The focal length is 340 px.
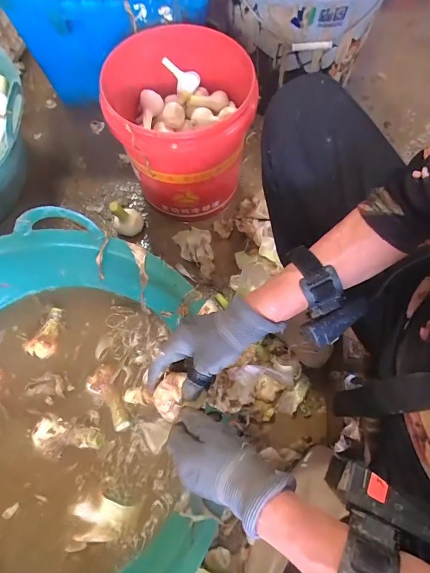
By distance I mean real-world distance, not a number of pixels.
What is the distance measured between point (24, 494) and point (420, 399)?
0.544 metres

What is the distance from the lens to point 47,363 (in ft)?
1.874

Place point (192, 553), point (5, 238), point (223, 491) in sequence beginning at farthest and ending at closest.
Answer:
point (5, 238), point (192, 553), point (223, 491)

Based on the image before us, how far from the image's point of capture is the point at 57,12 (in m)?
0.645

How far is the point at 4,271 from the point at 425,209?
602 millimetres

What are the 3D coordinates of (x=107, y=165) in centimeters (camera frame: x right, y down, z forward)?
(-27.1, -30.6, 85.7)

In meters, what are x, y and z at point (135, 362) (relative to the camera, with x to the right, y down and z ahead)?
(-0.135, 0.129, 0.574)

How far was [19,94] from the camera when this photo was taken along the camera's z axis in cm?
63.1

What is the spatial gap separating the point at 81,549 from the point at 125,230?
0.547 metres

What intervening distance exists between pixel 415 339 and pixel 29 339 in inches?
22.65

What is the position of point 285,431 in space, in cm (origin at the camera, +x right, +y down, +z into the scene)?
(12.6, 25.7, 60.2)

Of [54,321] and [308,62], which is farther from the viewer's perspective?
[308,62]

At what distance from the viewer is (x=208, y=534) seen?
15.50 inches

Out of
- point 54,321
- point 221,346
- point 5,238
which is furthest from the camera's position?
point 54,321

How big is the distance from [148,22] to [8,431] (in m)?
0.785

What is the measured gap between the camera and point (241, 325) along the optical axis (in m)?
0.328

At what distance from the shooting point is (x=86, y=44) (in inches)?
27.85

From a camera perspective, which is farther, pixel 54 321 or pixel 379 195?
pixel 54 321

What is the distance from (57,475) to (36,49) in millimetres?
835

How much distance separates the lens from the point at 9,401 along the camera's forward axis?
1.796 ft

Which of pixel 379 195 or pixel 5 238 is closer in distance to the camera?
pixel 379 195

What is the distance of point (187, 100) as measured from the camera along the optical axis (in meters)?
0.672

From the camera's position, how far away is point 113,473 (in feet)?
1.637
